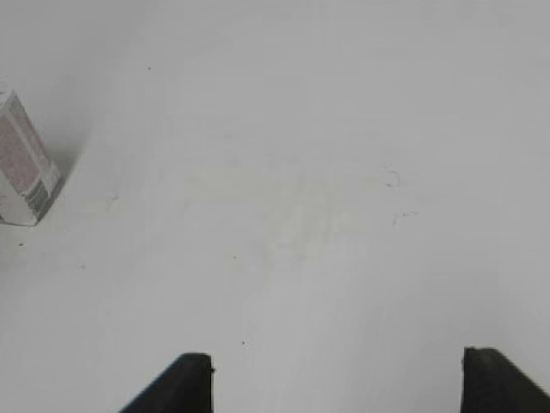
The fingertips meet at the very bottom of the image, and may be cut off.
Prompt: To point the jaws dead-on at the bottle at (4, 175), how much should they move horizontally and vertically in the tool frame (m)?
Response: Move the gripper 0.210 meters to the left and 0.034 meters down.

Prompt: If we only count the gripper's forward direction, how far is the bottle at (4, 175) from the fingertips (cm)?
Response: The bottle at (4, 175): 28.9 centimeters.

